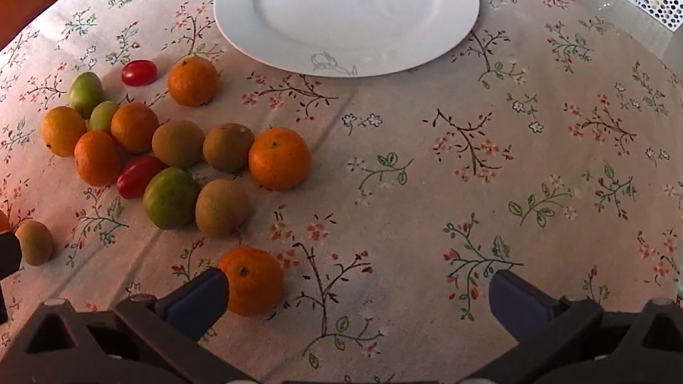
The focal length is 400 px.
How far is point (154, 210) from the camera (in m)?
0.18
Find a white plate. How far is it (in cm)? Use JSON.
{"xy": [324, 0], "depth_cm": 28.8}
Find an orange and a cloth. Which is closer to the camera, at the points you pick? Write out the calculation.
Orange: pixel (255, 277), depth: about 16.6 cm
Cloth: pixel (533, 150), depth: about 23.4 cm
Depths: 16.6 < 23.4
Answer: orange
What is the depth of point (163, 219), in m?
0.18
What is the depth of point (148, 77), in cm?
24.6
